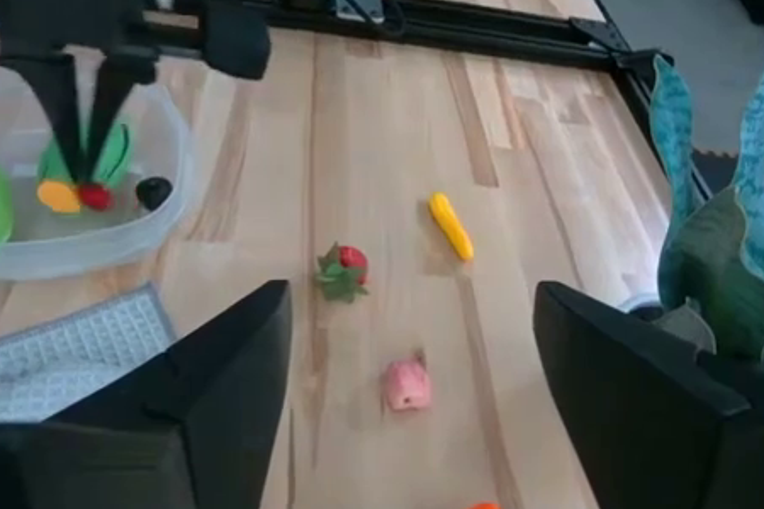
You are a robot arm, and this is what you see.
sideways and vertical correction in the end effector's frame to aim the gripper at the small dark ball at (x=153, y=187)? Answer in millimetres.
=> Left: 164 mm and down: 63 mm.
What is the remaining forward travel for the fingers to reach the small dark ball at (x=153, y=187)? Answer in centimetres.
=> Approximately 26.6 cm.
